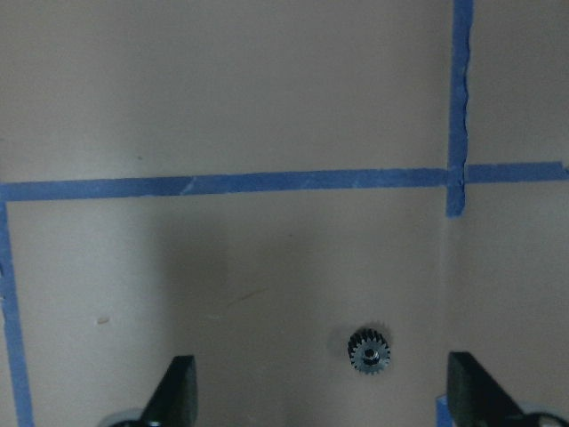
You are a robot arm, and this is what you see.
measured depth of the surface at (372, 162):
21.2 cm.
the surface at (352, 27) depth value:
20.2 cm.
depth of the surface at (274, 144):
21.1 cm.
